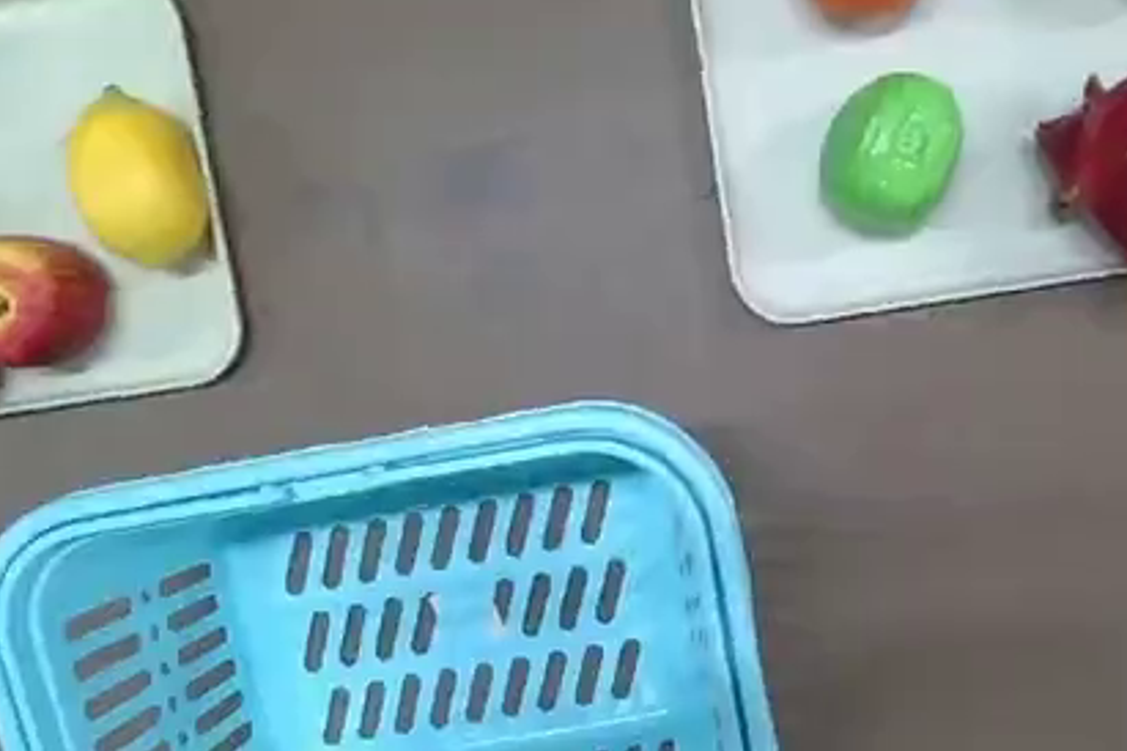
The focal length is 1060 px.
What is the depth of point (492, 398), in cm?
59.3
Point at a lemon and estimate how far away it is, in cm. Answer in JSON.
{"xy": [138, 174], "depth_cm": 52.0}
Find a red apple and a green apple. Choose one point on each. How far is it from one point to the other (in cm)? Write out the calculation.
Red apple: at (23, 300), depth ≈ 53.7 cm
Green apple: at (892, 146), depth ≈ 49.7 cm
Offset across the image ≈ 43.8 cm
Depth offset = 53.7 − 49.7 = 4.0 cm
Distance = √(offset across the image² + depth offset²) = √(43.8² + 4.0²) = 44.0 cm
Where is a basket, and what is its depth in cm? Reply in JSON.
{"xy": [401, 672], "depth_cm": 62.2}
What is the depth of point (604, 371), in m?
0.589
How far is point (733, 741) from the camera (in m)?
0.442
